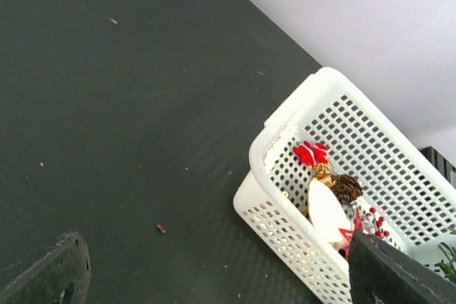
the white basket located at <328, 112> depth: 49.4 centimetres
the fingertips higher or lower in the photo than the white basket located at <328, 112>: lower
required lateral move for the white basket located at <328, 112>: right
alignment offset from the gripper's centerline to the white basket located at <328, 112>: right: 15.2 centimetres, down: 11.3 centimetres
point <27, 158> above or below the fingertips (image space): above
